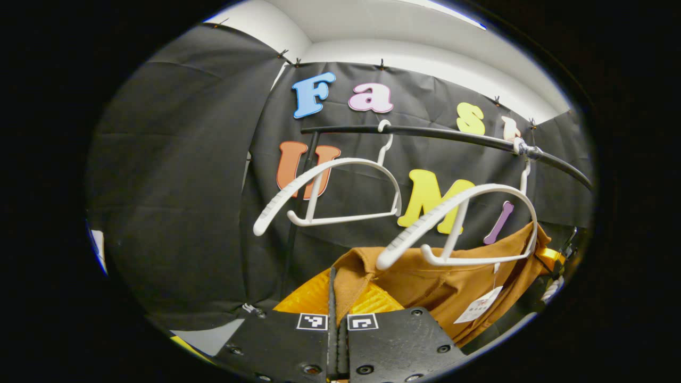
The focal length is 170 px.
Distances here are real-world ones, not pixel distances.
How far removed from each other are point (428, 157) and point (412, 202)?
0.232m

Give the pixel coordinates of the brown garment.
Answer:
[425, 279]

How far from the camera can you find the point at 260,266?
856mm

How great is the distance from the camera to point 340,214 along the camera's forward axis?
2.382ft

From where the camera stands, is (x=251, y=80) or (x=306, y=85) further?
(x=306, y=85)

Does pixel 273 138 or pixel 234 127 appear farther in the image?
pixel 273 138

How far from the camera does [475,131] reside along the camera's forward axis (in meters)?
0.600

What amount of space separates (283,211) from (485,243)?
3.448 ft

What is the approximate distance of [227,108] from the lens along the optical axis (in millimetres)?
539

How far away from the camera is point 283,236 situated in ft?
2.753

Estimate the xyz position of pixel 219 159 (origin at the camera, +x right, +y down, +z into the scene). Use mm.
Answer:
(-552, -177, 600)

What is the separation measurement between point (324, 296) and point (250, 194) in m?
0.863

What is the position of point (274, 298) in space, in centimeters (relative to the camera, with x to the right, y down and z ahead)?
(-49.6, 83.5, 93.4)

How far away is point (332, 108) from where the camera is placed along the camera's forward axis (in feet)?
2.356

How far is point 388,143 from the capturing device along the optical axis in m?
0.271

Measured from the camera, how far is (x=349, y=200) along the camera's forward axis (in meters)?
0.718

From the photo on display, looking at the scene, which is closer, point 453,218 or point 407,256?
point 407,256

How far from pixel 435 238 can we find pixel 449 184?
271 millimetres
